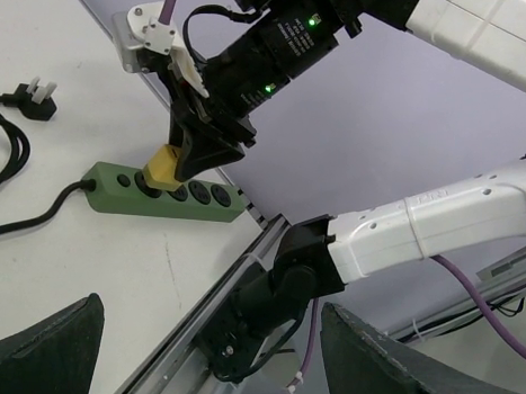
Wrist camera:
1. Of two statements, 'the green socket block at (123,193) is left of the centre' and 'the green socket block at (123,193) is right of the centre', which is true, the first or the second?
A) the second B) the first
B) the first
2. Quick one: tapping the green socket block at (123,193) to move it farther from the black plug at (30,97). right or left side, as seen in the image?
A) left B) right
A) left
